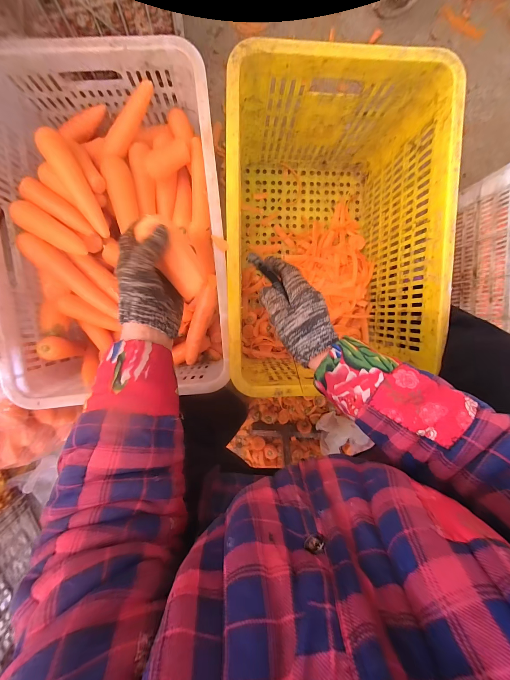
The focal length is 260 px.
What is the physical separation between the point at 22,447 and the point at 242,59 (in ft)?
2.379

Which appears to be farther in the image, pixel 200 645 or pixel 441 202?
pixel 441 202

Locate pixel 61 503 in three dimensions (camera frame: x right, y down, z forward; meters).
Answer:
(-0.162, 0.138, 0.222)

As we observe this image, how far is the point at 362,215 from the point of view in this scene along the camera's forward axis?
684 mm

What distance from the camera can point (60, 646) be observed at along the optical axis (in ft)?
0.476

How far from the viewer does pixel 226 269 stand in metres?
0.414

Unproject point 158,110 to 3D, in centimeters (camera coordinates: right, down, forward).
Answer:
(-17.9, -42.4, 48.7)

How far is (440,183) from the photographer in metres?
0.428

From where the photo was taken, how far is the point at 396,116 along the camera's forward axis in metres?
0.504

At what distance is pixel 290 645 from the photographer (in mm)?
136

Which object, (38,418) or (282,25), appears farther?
(282,25)

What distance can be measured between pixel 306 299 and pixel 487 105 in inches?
34.73

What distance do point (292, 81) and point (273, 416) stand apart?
2.260 feet

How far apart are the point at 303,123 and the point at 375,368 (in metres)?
0.529

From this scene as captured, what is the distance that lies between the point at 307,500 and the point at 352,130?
2.219 feet

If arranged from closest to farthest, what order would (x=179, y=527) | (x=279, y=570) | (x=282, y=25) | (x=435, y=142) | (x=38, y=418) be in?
(x=279, y=570) < (x=179, y=527) < (x=435, y=142) < (x=38, y=418) < (x=282, y=25)

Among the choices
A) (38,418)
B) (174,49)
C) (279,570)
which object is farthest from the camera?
(38,418)

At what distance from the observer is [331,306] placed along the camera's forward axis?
63.9 cm

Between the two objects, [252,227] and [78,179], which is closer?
[78,179]

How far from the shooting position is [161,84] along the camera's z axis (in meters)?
0.435

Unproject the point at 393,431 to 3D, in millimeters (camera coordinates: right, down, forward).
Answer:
(139, 92, 265)

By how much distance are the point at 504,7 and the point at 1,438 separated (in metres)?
1.487

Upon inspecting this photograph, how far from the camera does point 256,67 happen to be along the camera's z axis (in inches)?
15.85
